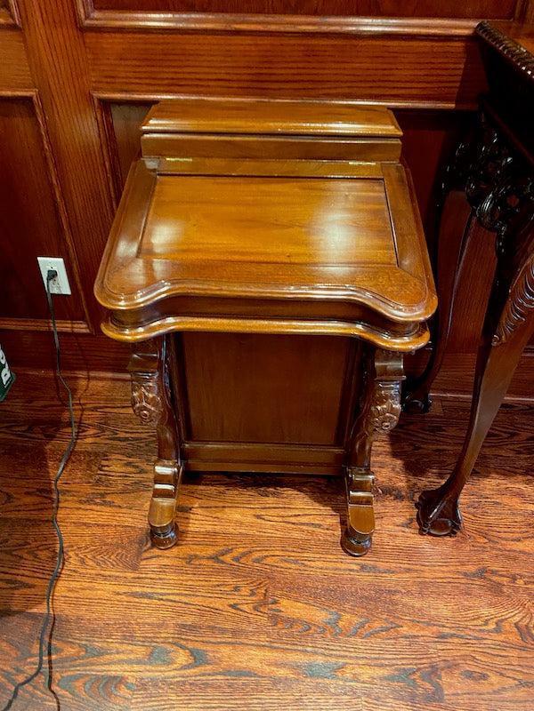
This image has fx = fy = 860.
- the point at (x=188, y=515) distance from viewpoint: 177 cm.
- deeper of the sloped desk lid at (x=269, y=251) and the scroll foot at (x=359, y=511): The scroll foot.
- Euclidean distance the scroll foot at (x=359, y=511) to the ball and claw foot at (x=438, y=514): 16 cm.
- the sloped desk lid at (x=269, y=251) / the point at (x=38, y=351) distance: 89 cm.
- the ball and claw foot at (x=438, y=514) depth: 171 cm.
